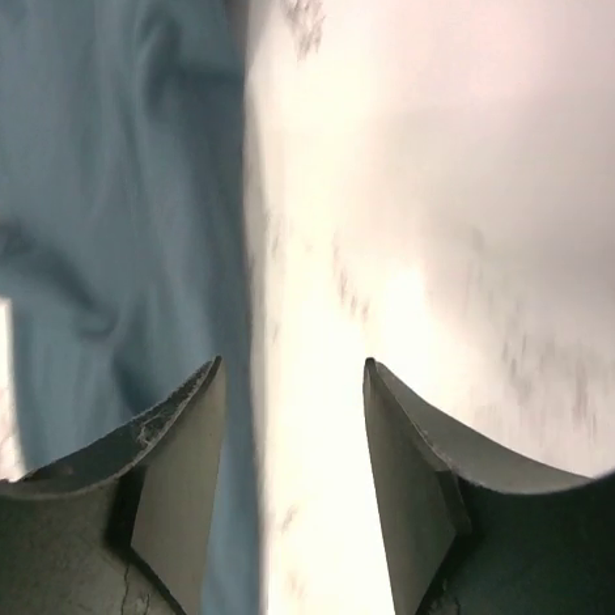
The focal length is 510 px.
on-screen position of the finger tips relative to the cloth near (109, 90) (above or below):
below
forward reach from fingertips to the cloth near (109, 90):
0.201 m
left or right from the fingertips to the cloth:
left
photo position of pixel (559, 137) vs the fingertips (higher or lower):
higher
